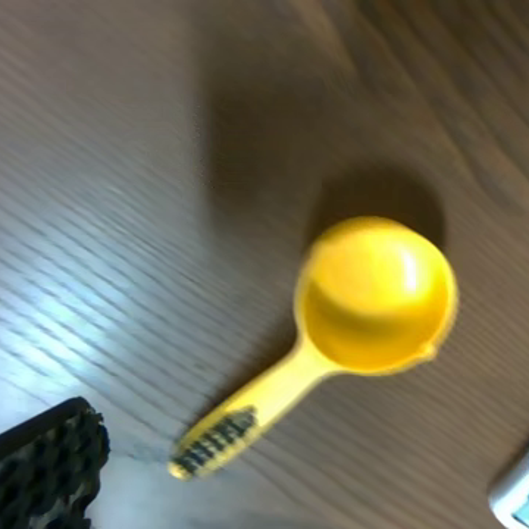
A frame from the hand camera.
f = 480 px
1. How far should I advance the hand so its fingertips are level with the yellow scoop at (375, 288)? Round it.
12 centimeters
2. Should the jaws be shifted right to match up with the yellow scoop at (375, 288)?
Yep
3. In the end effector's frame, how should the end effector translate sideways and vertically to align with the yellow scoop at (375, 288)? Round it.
Right: 2 centimeters / down: 3 centimeters
